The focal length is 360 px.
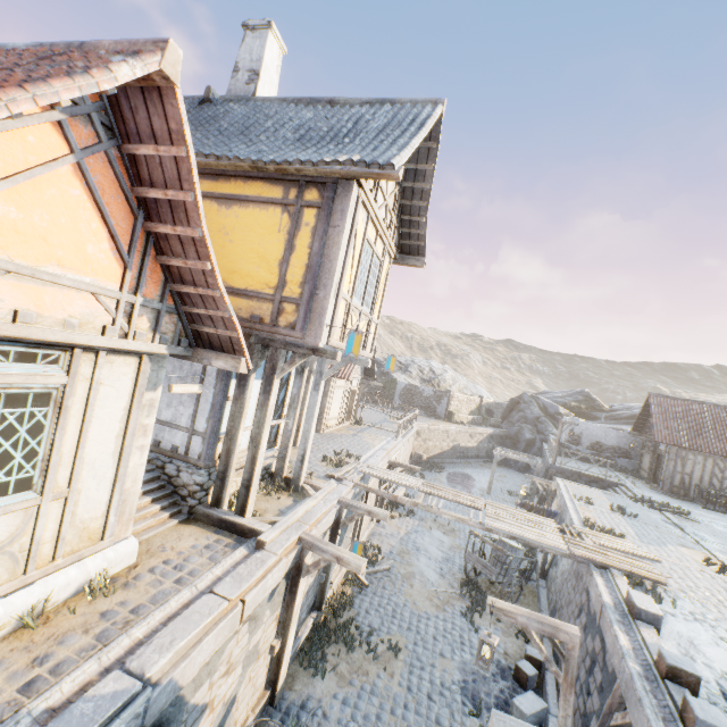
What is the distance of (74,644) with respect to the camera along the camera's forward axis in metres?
4.11

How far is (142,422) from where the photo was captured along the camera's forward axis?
5.50 m

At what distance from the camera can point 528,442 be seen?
121ft

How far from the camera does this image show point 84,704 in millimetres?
3383

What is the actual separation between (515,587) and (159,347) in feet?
44.1

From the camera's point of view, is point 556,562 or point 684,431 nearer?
point 556,562

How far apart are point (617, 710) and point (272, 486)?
796cm

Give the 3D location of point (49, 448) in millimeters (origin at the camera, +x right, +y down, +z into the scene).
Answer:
(-3699, 997, 4281)

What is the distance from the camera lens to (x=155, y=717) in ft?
12.6

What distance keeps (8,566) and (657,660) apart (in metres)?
9.04

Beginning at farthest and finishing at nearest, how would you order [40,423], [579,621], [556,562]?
[556,562], [579,621], [40,423]

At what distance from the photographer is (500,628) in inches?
441

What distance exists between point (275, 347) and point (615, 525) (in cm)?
1379

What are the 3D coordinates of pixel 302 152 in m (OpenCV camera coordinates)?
(-1.15, -3.97, 6.86)

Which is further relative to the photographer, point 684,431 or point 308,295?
point 684,431

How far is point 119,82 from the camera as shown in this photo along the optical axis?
308cm

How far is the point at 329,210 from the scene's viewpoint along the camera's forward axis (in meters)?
6.56

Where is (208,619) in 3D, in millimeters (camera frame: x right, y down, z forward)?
(-2005, 3311, 4699)

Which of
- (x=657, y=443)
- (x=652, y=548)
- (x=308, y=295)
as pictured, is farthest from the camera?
(x=657, y=443)

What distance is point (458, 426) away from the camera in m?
33.7

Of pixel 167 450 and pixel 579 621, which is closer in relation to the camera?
pixel 167 450

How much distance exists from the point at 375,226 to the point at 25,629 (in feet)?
27.5

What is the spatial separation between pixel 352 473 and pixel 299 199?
28.9ft
